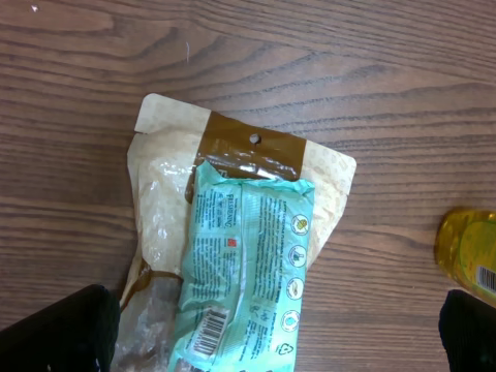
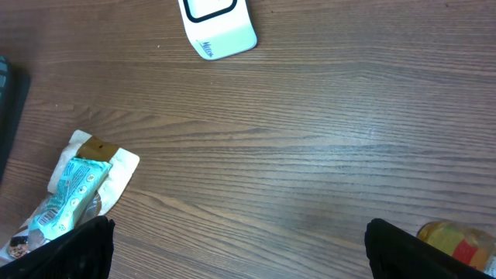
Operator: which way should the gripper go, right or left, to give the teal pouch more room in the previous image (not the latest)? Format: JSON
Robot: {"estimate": "right"}
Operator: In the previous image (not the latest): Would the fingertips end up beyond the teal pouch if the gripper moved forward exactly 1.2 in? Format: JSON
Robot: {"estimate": false}
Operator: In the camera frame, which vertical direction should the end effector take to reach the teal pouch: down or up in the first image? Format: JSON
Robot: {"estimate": "down"}
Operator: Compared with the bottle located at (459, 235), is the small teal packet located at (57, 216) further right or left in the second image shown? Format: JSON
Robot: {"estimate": "left"}
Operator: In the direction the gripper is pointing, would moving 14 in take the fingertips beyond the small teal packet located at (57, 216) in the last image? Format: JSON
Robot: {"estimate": true}
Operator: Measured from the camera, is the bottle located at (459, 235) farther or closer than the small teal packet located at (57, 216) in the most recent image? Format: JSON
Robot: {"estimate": "closer"}
